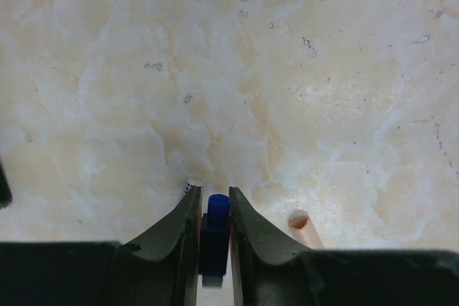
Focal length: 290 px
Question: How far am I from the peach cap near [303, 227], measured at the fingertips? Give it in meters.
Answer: 0.055 m

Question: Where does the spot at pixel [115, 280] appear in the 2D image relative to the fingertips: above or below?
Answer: below

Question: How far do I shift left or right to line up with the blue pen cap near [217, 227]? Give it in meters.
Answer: 0.001 m to the right

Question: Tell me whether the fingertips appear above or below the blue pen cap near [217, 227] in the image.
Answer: above

